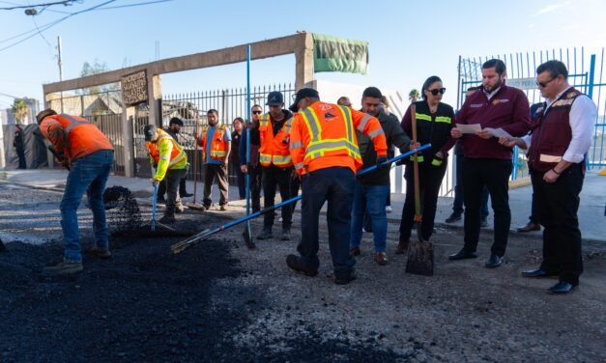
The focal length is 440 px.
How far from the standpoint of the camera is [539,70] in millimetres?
3797

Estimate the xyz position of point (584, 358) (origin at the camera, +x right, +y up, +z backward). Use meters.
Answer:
(1.64, -1.03, -2.57)

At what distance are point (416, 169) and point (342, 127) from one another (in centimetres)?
106

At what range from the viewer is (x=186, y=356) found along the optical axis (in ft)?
8.41

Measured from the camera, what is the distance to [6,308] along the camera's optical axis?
3.25 meters

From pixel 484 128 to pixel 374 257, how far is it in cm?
171

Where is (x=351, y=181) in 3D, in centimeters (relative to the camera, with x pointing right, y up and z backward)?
(43, 0, -392)

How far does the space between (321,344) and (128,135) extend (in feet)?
43.4

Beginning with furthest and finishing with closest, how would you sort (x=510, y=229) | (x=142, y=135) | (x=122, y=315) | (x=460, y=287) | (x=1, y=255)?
(x=142, y=135) → (x=510, y=229) → (x=1, y=255) → (x=460, y=287) → (x=122, y=315)

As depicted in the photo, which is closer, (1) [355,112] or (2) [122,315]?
(2) [122,315]

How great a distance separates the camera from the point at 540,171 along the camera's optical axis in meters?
3.85

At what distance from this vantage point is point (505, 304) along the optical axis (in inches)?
134

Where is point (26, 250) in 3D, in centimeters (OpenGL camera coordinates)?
(-307, -77, -490)

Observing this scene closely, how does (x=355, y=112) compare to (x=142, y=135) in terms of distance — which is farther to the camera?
(x=142, y=135)

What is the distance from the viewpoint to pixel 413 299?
3.52m

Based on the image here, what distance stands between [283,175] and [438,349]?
3.26 m

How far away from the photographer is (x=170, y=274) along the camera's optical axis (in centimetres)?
405

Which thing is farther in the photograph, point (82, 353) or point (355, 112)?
point (355, 112)

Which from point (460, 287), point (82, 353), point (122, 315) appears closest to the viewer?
point (82, 353)

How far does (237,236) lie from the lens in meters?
5.84

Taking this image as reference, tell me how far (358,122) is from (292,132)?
64cm

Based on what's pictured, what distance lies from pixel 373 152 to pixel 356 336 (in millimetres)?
2249

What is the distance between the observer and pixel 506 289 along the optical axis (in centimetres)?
376
